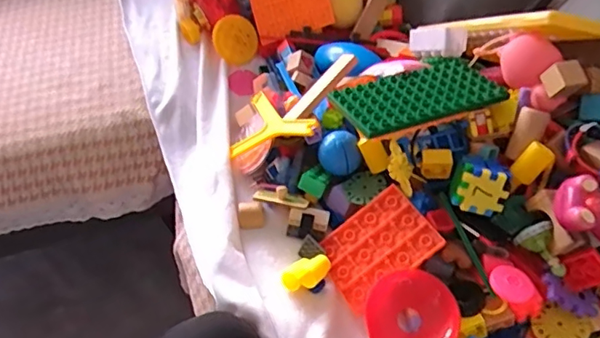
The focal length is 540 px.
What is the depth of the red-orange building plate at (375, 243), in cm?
62.3
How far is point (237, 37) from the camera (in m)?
0.902
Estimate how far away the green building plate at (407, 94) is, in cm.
64.8
